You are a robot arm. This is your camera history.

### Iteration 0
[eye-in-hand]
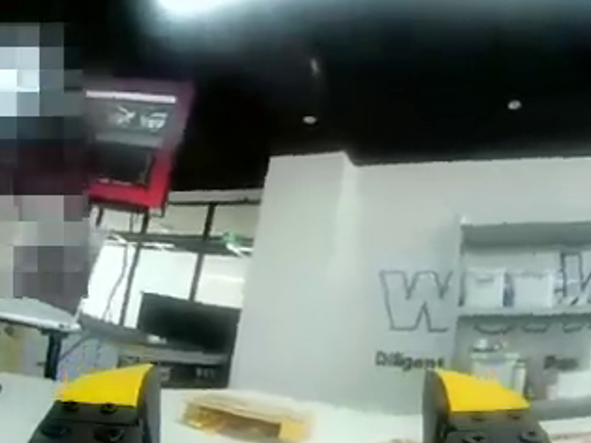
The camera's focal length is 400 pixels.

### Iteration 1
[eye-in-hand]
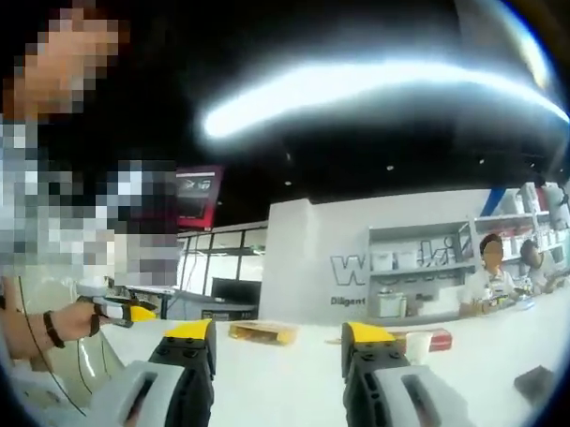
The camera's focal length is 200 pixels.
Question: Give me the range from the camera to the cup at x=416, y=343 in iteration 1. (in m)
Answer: 0.32

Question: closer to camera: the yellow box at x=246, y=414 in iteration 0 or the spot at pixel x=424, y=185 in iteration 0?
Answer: yellow box at x=246, y=414 in iteration 0

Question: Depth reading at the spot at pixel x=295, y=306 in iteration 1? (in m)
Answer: 2.76

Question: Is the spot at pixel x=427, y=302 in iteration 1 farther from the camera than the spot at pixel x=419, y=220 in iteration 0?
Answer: Nope

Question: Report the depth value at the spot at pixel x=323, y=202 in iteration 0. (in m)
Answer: 3.35

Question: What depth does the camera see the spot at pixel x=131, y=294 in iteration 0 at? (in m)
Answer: 4.54

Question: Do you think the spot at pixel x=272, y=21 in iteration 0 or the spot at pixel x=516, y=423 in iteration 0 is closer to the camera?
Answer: spot at pixel x=516, y=423 in iteration 0

